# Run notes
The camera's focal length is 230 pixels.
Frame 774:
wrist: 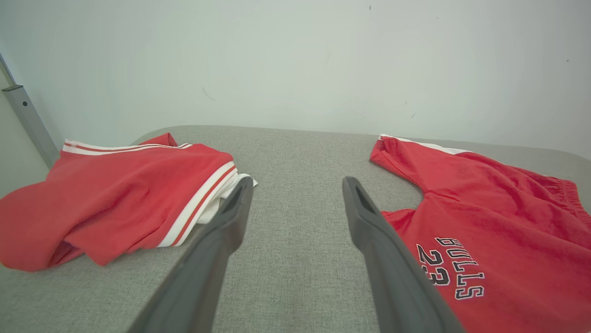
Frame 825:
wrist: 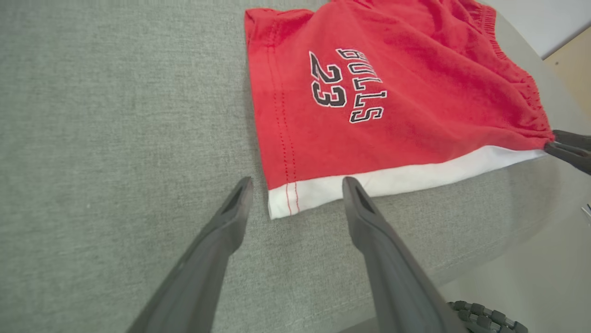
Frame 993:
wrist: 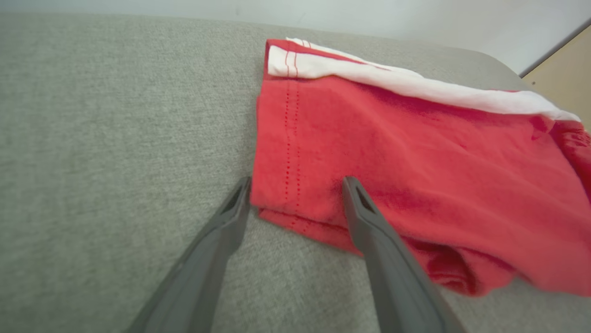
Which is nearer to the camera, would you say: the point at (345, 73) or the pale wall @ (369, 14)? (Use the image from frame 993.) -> point at (345, 73)
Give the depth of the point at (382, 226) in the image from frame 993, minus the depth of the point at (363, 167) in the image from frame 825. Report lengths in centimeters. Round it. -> -7
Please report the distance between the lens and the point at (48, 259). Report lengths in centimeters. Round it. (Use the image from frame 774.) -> 19
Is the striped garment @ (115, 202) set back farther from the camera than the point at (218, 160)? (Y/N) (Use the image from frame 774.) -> N.
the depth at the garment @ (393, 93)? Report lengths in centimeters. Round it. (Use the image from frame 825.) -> 16
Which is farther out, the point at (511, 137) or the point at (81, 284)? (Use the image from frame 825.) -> point at (511, 137)
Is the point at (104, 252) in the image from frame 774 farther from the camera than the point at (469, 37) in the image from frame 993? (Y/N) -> N.
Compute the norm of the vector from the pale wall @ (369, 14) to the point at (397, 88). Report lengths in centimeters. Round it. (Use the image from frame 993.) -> 34
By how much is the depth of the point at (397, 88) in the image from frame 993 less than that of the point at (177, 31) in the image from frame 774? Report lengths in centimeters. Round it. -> 37
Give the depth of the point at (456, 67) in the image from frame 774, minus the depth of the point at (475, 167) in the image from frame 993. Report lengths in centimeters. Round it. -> 41
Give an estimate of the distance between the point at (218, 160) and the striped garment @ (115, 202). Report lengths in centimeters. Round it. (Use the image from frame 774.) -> 11
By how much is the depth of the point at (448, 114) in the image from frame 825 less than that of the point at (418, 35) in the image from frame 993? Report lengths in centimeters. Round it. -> 29
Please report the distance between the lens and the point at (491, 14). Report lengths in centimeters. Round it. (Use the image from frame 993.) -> 51
